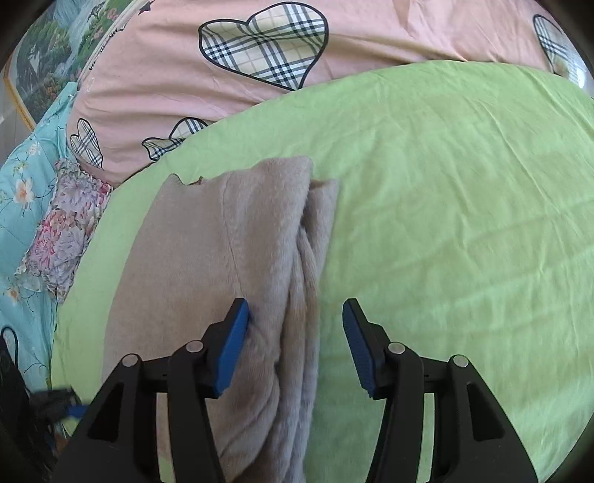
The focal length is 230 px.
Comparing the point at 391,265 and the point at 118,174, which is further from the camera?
the point at 118,174

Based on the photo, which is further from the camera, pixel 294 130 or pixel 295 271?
pixel 294 130

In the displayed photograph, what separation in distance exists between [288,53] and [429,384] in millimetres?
407

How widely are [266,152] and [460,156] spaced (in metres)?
0.23

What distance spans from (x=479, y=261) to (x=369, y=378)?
11.2cm

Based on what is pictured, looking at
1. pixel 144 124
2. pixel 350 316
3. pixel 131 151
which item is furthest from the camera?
pixel 131 151

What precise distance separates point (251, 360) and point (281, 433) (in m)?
0.05

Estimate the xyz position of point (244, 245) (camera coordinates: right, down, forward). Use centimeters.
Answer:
(-3.6, 0.1, 16.0)

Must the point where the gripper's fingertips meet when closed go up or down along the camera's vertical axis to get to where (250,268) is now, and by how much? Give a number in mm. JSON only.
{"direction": "up", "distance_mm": 21}

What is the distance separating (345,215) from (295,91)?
252 mm

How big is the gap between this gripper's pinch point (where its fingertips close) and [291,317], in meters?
0.007

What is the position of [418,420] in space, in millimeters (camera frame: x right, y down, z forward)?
(34, 48, 41)

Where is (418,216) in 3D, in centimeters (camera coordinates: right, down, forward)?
(9.3, -2.2, 15.3)

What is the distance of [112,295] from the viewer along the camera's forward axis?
281 millimetres

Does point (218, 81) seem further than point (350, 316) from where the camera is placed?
Yes

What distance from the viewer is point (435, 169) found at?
164 millimetres

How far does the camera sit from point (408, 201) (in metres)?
0.16

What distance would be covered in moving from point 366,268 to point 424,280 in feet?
0.14

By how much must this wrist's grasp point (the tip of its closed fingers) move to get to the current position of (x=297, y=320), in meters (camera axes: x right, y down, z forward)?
(0.000, 0.008, 0.000)

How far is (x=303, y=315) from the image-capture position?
13.2 centimetres

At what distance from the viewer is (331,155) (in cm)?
22.8

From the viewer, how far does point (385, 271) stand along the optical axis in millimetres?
145

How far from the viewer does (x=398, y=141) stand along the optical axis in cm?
19.5

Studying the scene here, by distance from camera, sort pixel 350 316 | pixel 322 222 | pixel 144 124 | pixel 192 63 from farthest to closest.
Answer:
pixel 144 124, pixel 192 63, pixel 322 222, pixel 350 316

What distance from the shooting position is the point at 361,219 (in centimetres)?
17.6

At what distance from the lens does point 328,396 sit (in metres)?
0.12

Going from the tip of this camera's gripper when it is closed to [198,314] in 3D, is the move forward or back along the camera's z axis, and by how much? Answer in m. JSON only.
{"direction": "forward", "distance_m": 0.021}
